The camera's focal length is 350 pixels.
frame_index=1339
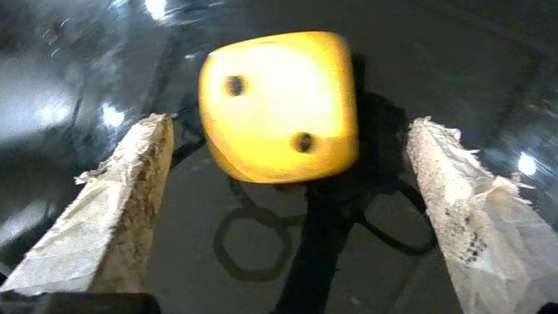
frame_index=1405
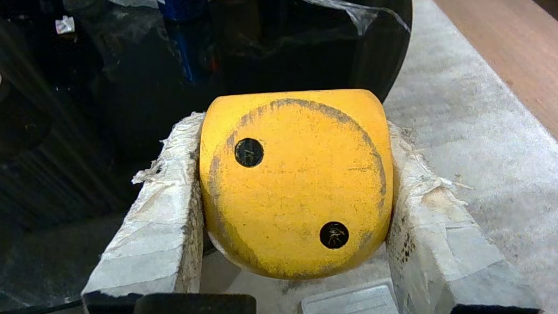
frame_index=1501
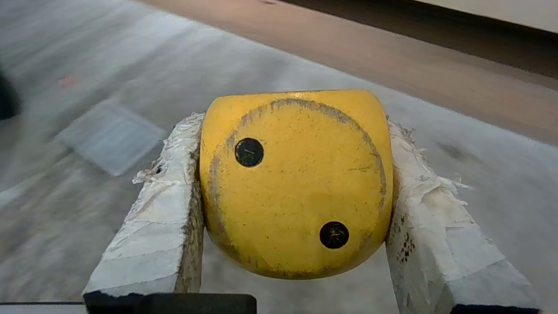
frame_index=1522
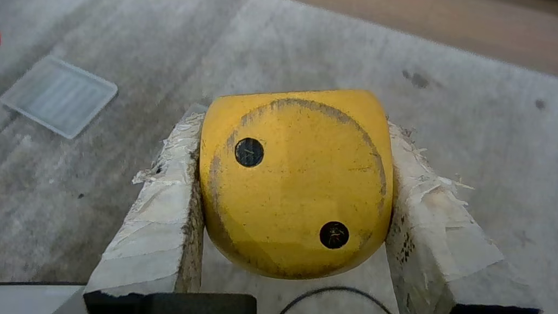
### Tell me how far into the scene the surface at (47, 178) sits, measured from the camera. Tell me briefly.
Depth: 768 millimetres.

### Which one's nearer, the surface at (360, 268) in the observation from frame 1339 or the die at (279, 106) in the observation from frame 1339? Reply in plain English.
Looks like the die at (279, 106) in the observation from frame 1339.

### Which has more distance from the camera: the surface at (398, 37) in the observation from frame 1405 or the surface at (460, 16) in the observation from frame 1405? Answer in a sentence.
The surface at (460, 16) in the observation from frame 1405 is farther.

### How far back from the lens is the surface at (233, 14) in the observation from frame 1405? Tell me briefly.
Close to 450 millimetres.

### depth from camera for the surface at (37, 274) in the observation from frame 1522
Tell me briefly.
Approximately 666 millimetres.

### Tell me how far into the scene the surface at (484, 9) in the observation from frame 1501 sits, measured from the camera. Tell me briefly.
Around 1138 millimetres.

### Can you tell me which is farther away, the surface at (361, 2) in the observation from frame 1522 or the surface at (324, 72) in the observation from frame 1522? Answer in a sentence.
My answer is the surface at (361, 2) in the observation from frame 1522.

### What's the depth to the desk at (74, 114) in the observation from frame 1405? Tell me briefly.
About 363 millimetres.

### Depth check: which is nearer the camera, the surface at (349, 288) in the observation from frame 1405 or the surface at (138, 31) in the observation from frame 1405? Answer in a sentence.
The surface at (138, 31) in the observation from frame 1405 sits closer.

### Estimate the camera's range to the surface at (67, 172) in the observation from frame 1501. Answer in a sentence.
The surface at (67, 172) in the observation from frame 1501 sits about 897 millimetres away.

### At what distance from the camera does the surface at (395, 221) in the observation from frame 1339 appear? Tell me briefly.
Depth: 170 millimetres.

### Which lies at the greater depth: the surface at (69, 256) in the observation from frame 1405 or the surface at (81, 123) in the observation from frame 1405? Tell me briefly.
Farther: the surface at (81, 123) in the observation from frame 1405

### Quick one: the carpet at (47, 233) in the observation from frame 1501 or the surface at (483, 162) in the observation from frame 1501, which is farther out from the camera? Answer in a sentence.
That's the surface at (483, 162) in the observation from frame 1501.

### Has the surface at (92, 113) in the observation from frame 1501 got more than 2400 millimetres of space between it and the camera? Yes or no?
No

